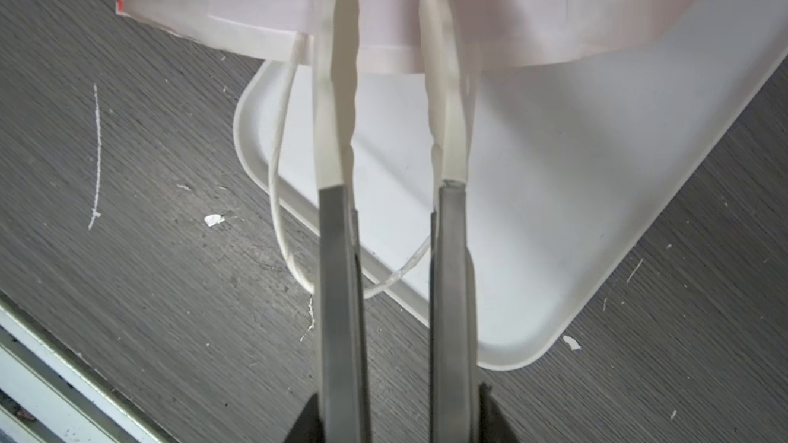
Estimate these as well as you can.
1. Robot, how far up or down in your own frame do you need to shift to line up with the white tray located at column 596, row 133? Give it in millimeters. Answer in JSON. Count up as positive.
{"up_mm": 9}
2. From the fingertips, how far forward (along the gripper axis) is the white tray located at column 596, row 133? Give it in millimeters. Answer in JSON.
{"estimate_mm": 159}
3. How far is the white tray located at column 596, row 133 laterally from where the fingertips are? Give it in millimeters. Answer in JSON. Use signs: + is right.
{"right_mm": 117}
